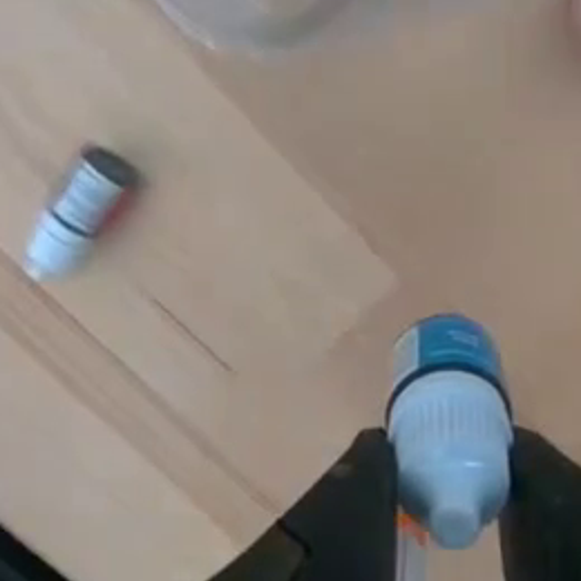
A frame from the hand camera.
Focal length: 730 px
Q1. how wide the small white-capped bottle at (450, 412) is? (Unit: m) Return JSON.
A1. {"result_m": 0.017}

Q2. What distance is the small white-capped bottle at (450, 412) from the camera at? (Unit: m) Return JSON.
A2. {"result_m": 0.096}

